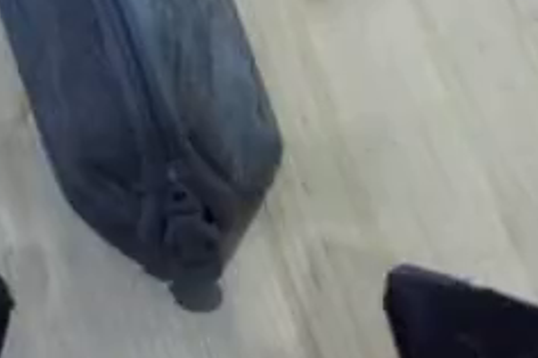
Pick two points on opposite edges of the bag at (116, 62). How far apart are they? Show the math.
Actual size: about 7.8 cm
Opposite edges: (27, 92), (239, 21)
Size in the image = sqrt((239 - 27)^2 + (92 - 21)^2) = 224 px
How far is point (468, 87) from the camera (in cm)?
33.8
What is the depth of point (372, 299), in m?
0.305
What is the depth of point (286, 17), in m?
0.345
